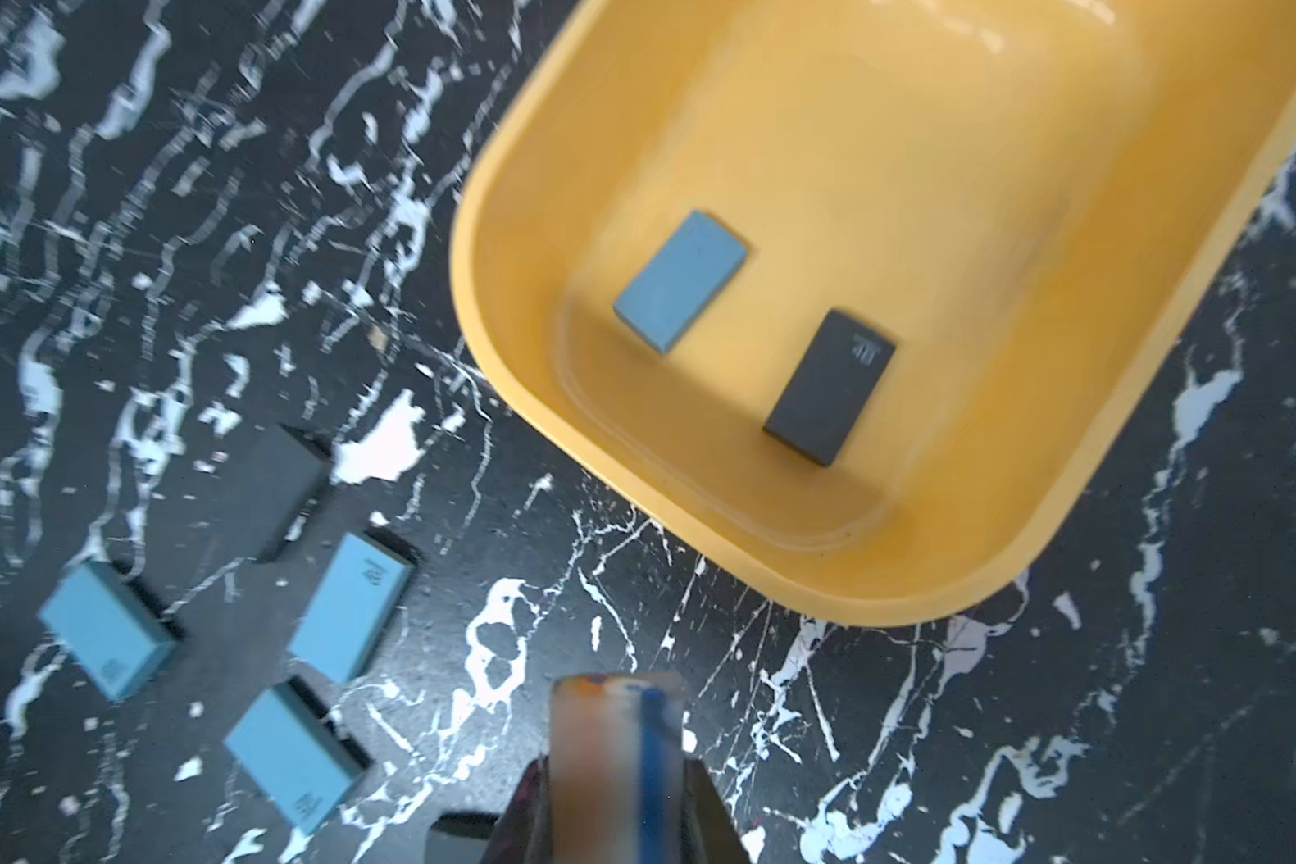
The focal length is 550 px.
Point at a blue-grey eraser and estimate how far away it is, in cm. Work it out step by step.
Position in the image: (668, 294)
Endpoints: (636, 332), (724, 229)
Apparent size = sqrt((724 - 636)**2 + (332 - 229)**2) = 135 px
Physical size ~ 4.6 cm
Distance = focal length * physical size / apparent size = 550 * 4.6 / 135 = 18.7 cm
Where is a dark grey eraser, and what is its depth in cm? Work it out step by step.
Position in the image: (832, 383)
Endpoints: (796, 449), (865, 325)
Apparent size = sqrt((865 - 796)**2 + (449 - 325)**2) = 142 px
Physical size ~ 4.5 cm
Distance = focal length * physical size / apparent size = 550 * 4.5 / 142 = 17.4 cm
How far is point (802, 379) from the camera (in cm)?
18.6
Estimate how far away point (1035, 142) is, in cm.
19.5
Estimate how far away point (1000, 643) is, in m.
0.182
